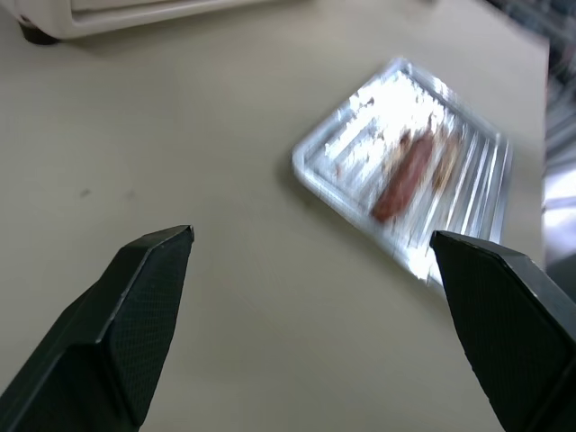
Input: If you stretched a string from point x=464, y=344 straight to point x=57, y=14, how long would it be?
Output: 0.218 m
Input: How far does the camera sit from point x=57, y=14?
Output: 0.169 m
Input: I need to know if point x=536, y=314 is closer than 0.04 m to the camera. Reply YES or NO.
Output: NO
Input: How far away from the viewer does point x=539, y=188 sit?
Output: 0.285 m
